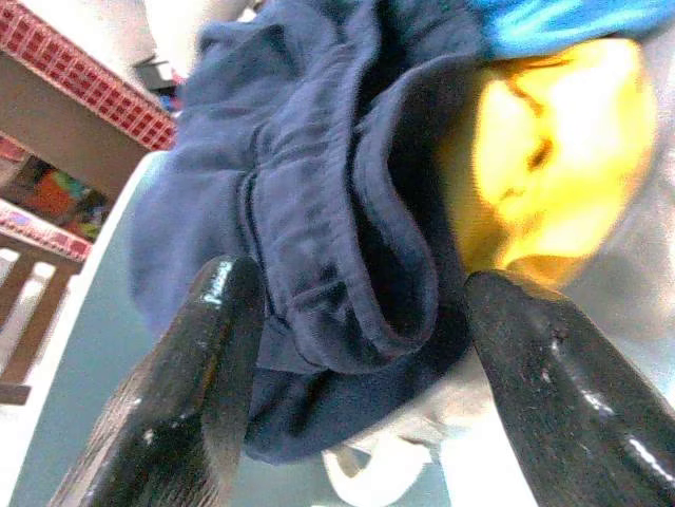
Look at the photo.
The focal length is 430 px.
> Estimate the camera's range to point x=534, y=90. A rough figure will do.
~0.14 m.
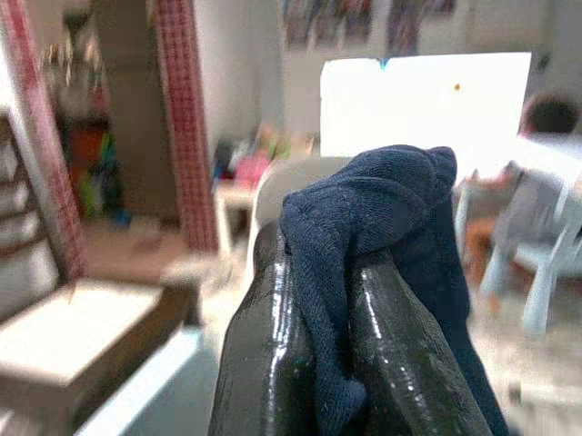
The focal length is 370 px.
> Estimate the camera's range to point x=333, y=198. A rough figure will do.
~0.08 m.
